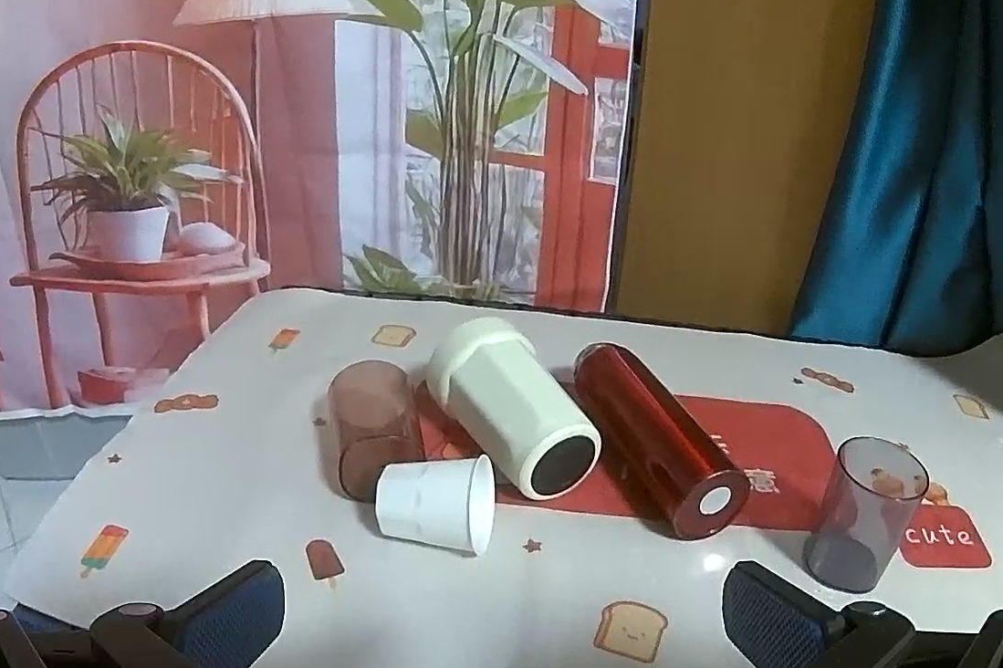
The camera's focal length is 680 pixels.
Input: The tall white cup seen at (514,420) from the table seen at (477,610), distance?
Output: About 13.6 centimetres
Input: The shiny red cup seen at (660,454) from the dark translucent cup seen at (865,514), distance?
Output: About 15.4 centimetres
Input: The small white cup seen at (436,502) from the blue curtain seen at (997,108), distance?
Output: About 64.0 centimetres
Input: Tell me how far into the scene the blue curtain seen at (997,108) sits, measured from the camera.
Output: About 49.3 centimetres
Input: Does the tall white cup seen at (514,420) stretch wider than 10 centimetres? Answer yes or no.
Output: No
